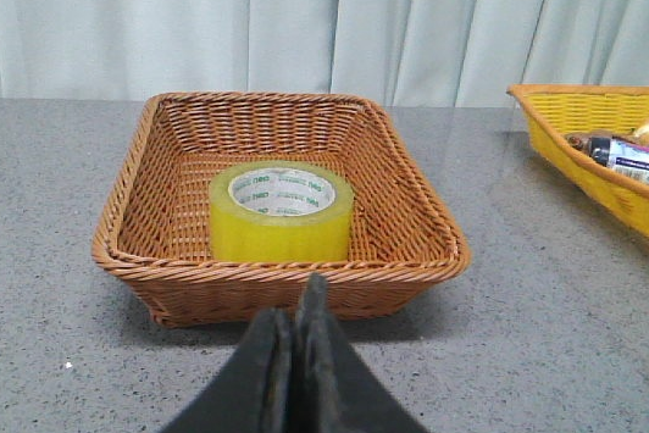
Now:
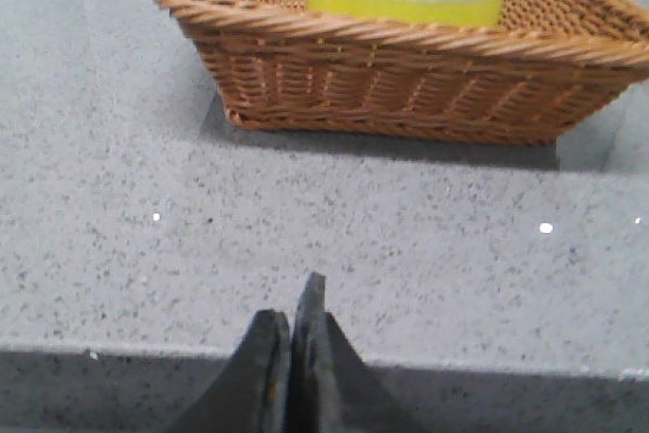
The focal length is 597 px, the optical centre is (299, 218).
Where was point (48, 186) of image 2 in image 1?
[19, 410]
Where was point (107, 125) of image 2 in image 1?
[58, 337]
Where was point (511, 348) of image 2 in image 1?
out of view
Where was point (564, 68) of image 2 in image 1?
[385, 284]
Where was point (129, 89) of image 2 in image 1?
[72, 294]
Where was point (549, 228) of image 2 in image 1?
hidden
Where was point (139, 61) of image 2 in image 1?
[77, 260]
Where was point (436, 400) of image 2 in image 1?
out of view
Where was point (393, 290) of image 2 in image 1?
out of view
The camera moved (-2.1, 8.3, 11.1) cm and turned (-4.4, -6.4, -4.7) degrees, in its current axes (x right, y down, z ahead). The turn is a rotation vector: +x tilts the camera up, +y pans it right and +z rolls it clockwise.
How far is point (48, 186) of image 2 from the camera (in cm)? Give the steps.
Same point in image 1: (19, 410)
Lens distortion: small
Corrected for the turn = (19, 410) rotated by (4.4, 6.4, 4.7) degrees = (89, 334)
Disparity in y = 334 - 186 = 148 px
Pixels from centre = 334 - 218 = 116 px
Depth = (focal length * move down - pixels from centre * move ahead) / disparity = (597 * 8.3 - 116 * 11.1) / 148 = (4955.1 - 1287.6) / 148 = 3667.5 / 148 = 24.8 cm
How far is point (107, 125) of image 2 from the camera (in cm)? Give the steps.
Same point in image 1: (58, 337)
Lens distortion: small
Corrected for the turn = (58, 337) rotated by (4.4, 6.4, 4.7) degrees = (128, 270)
Disparity in y = 270 - 125 = 145 px
Pixels from centre = 270 - 218 = 52 px
Depth = (focal length * move down - pixels from centre * move ahead) / disparity = (597 * 8.3 - 52 * 11.1) / 145 = (4955.1 - 577.2) / 145 = 4377.9 / 145 = 30.2 cm
